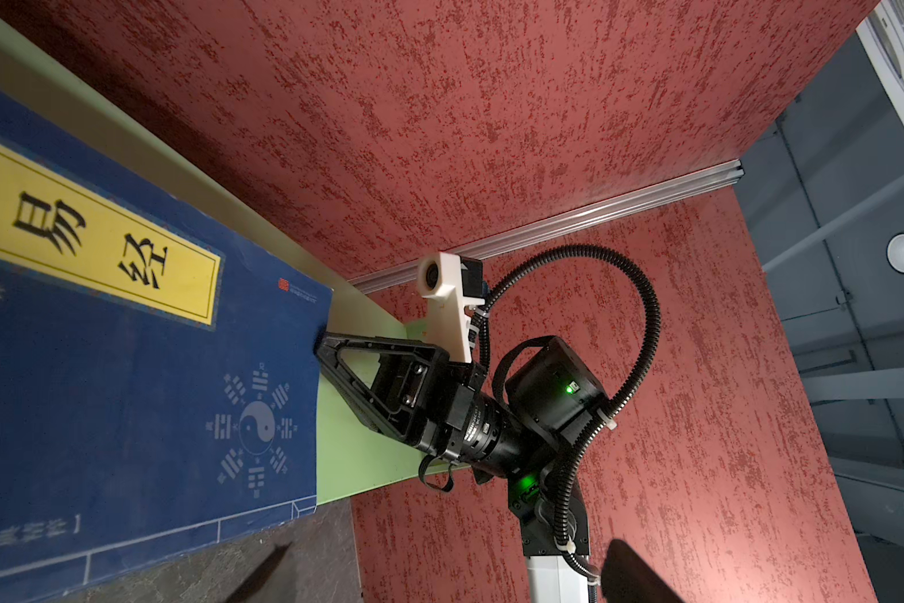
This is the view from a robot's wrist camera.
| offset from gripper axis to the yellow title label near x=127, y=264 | 5 inches left, 2 inches up |
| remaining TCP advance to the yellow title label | 3 inches |
